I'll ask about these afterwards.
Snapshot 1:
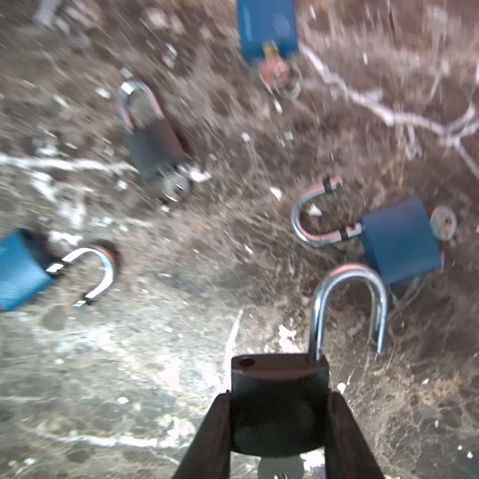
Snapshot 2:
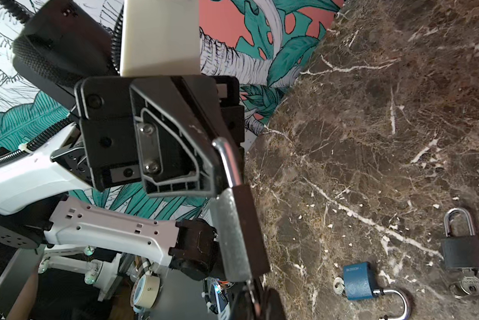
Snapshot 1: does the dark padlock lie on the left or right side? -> left
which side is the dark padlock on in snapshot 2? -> right
